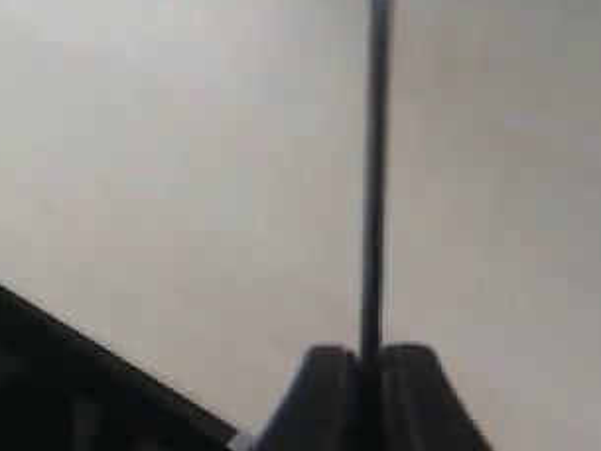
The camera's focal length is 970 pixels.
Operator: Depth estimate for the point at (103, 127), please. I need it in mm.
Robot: 270
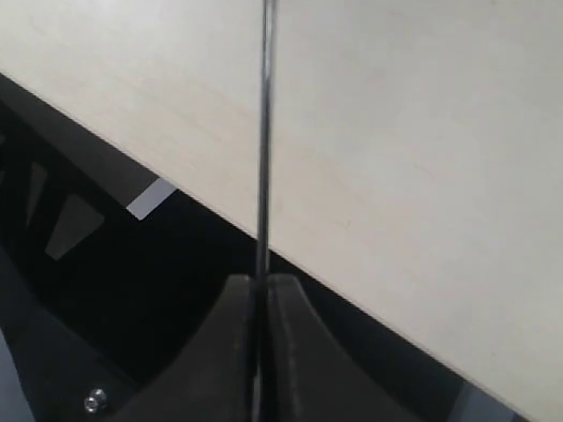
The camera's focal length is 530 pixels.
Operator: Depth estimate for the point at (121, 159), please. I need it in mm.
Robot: 294
